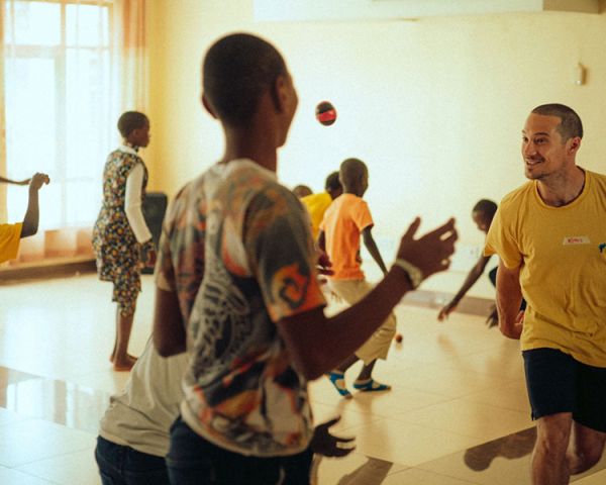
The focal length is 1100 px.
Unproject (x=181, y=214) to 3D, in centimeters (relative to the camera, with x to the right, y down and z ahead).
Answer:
(-23, -5, 211)

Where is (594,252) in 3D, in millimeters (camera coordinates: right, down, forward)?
(1023, 34, 3867)

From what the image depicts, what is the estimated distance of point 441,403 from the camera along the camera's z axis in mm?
6453

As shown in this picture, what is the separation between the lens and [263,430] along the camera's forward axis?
1.97 metres

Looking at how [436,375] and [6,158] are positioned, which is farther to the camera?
[6,158]

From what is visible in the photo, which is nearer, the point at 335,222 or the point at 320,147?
the point at 335,222

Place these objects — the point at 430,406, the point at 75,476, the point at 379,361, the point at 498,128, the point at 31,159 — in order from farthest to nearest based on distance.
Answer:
the point at 31,159 > the point at 498,128 > the point at 379,361 > the point at 430,406 > the point at 75,476

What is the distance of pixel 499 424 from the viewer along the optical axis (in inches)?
235

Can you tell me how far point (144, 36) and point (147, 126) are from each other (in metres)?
5.19

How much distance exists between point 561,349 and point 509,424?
7.22 feet

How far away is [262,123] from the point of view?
2025 mm

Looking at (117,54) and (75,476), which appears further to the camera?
(117,54)

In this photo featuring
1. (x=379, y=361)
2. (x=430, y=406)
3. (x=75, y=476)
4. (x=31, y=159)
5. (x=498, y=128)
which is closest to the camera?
(x=75, y=476)

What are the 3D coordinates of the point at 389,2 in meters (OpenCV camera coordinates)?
(0.72, -2.01, 9.23)

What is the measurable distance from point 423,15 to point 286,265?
24.7ft

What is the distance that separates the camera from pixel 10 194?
10.9 meters

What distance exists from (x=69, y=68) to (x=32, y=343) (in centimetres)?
417

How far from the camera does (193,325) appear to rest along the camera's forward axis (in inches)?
80.8

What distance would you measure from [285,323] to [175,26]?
10732 mm

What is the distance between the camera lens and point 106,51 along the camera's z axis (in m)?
11.7

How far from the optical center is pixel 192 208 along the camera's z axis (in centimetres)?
207

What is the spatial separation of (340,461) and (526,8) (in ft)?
14.5

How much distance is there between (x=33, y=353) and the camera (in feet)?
25.5
